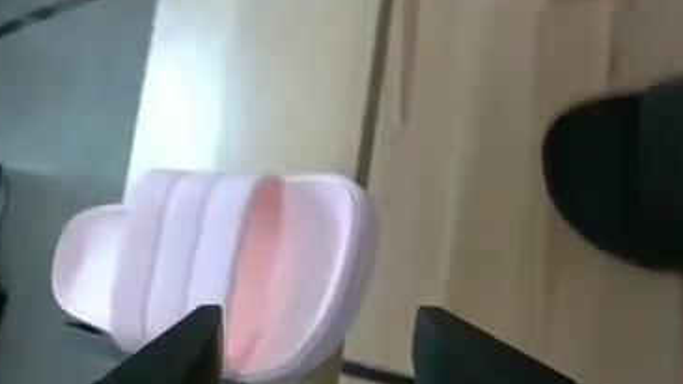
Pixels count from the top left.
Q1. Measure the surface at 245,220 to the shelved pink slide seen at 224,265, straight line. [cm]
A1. Around 2 cm.

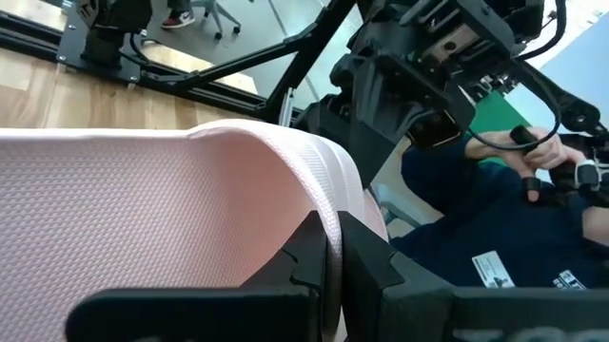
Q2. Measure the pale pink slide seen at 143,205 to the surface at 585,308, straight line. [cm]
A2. Around 14 cm.

